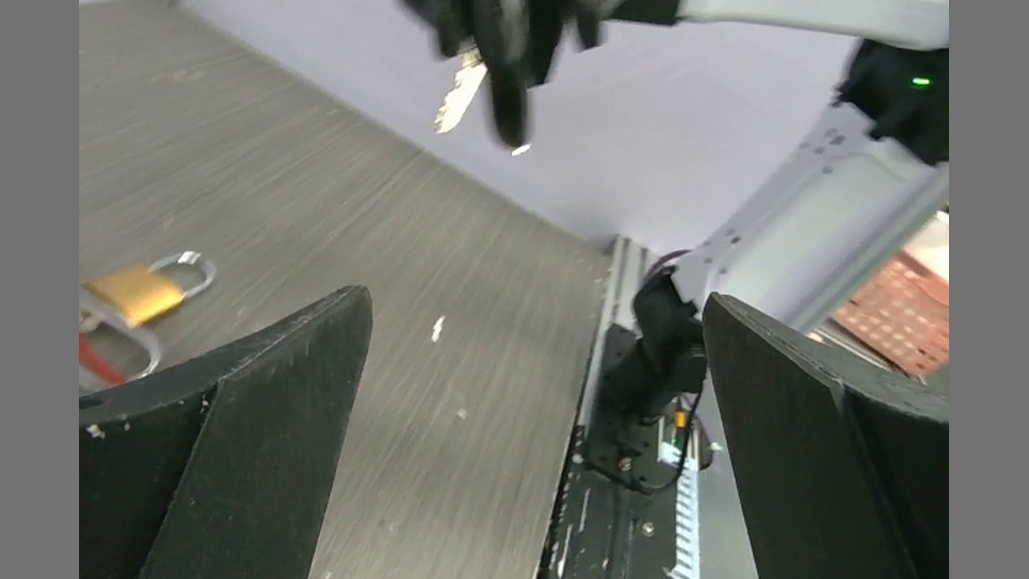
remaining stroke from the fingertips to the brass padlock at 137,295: 0.14 m
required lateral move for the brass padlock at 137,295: left
